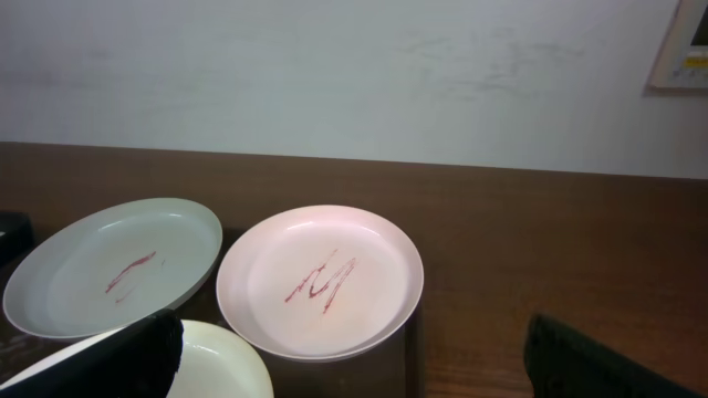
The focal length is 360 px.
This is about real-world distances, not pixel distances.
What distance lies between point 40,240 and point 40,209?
0.301 ft

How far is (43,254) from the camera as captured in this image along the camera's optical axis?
35.7cm

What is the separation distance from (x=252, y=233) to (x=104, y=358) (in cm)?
31.0

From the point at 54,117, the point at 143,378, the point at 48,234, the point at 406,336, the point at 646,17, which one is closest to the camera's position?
the point at 143,378

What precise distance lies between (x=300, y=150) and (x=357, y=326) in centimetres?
40.6

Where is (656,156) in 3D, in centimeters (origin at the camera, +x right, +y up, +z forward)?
(49.3, 6.7, 57.3)

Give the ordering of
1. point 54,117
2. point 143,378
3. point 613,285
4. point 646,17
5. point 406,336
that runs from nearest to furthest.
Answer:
point 143,378
point 406,336
point 613,285
point 646,17
point 54,117

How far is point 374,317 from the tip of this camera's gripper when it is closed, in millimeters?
225

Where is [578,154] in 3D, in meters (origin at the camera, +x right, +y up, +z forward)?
(0.374, 0.072, 0.587)

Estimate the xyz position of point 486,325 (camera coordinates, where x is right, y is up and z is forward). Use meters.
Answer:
(0.118, -0.112, 0.312)

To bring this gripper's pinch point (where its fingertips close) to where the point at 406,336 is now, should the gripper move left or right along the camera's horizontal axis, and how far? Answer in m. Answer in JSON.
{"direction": "right", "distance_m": 0.047}

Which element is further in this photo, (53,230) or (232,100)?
(232,100)

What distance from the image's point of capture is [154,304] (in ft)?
1.056

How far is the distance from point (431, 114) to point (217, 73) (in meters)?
0.362

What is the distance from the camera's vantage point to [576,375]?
73 millimetres

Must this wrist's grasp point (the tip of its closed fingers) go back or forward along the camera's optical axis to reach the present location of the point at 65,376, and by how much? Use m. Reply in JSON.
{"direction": "back", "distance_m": 0.035}

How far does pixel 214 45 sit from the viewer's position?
576 millimetres

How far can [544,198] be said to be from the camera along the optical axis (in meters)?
0.519

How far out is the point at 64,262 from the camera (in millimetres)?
366

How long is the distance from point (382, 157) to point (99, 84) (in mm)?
519

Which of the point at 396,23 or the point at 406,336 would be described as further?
the point at 396,23

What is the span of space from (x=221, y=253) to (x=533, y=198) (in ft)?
1.412

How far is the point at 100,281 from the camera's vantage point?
0.348 metres

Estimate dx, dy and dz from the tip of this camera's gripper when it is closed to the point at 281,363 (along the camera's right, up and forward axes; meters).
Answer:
(-0.054, -0.095, 0.184)

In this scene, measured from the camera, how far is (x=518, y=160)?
60.6 cm

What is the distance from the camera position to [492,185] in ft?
1.819

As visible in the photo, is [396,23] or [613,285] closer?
[613,285]
